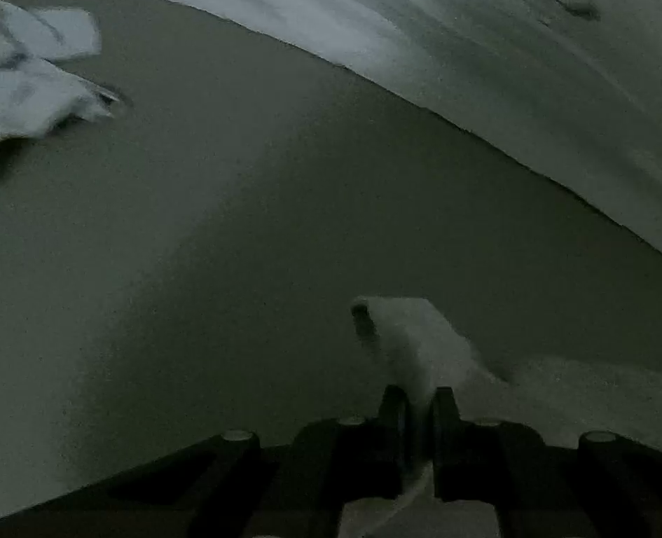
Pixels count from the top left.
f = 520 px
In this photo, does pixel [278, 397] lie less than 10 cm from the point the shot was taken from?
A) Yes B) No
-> B
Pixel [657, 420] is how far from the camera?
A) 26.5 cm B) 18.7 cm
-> A
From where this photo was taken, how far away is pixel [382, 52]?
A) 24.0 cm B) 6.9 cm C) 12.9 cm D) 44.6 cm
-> D
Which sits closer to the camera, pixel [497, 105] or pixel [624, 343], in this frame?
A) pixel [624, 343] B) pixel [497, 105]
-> A
